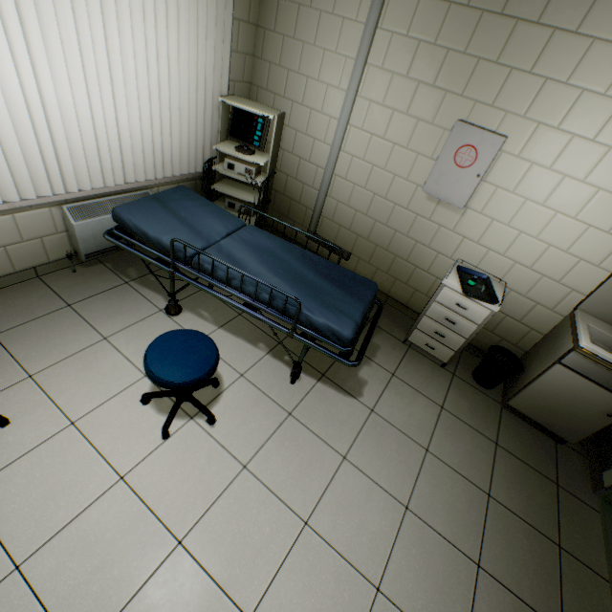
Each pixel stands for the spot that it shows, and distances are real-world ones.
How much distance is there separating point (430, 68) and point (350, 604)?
3.76 m

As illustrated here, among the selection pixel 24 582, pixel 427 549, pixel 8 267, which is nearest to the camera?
pixel 24 582

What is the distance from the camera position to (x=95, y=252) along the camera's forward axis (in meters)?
2.85

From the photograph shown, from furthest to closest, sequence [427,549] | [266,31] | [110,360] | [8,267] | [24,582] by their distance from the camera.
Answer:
[266,31]
[8,267]
[110,360]
[427,549]
[24,582]

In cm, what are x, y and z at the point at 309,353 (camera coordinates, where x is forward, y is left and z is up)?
(285, -3, -44)

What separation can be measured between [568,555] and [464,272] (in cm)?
221

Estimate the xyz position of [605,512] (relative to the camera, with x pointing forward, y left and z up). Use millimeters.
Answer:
(2365, -2317, -1593)

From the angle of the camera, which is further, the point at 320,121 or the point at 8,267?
the point at 320,121

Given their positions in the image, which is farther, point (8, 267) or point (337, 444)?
point (8, 267)

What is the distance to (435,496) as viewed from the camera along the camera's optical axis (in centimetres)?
216

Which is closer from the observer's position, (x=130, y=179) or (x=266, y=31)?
(x=130, y=179)

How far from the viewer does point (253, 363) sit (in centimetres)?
261

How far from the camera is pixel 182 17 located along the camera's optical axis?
8.09ft

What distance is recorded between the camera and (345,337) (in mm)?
1956

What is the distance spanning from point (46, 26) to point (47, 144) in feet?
2.29

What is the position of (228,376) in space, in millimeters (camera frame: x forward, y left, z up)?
(2459, 626, -565)

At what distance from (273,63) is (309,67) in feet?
1.48

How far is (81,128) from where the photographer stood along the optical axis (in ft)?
7.64

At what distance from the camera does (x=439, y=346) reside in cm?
303

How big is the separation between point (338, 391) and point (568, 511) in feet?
6.33

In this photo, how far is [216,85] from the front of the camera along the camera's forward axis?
3.03m

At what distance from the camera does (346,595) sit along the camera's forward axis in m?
1.65

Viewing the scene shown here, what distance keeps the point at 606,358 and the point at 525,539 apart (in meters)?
1.41
